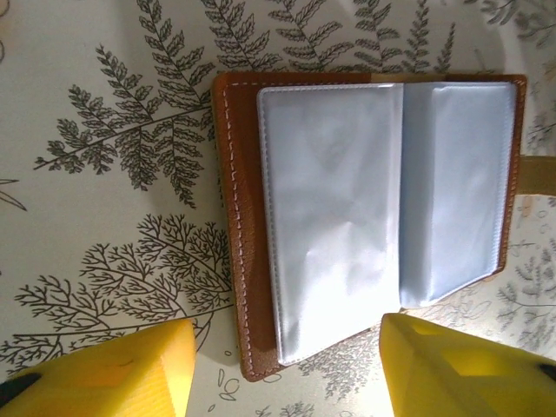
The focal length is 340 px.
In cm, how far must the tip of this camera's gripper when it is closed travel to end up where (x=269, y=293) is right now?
2.0

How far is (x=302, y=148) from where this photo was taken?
4.17 inches

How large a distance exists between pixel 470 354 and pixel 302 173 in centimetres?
6.5

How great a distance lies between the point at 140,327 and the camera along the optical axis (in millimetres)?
102

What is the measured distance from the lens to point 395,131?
12.5 cm

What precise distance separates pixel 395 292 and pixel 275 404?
6.7cm

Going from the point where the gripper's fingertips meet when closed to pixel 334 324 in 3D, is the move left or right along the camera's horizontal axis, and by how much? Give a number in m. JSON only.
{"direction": "right", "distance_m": 0.018}

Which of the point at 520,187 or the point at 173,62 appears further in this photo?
the point at 520,187

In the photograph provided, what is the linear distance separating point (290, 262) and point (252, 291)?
0.61 inches

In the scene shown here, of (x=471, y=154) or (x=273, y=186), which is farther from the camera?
(x=471, y=154)

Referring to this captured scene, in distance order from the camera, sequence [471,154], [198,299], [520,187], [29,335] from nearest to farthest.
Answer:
[29,335] < [198,299] < [471,154] < [520,187]

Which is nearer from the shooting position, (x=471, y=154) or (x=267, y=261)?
(x=267, y=261)

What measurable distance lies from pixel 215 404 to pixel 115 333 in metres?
0.05

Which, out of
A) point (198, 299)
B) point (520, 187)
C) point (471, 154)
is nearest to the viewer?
point (198, 299)

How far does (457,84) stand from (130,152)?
12.5 cm

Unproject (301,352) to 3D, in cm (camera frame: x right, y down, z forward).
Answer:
(0.7, 5.2, 12.2)

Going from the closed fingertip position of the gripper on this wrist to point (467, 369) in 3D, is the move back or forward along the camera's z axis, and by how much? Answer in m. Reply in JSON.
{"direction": "back", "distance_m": 0.022}

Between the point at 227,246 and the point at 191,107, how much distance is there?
45 mm

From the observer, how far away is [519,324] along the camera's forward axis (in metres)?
0.22

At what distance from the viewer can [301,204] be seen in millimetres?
109

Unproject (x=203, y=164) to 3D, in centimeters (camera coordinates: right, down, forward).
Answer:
(-2.3, -1.3, 10.2)

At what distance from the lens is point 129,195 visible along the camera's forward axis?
0.308ft

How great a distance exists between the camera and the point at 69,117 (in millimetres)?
84

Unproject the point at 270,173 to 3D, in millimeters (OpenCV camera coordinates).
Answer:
(-3, -11, 102)

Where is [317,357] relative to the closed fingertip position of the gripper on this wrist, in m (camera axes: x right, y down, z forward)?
(0.013, 0.027, 0.047)

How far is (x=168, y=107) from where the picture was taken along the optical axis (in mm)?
94

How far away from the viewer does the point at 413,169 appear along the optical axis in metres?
0.13
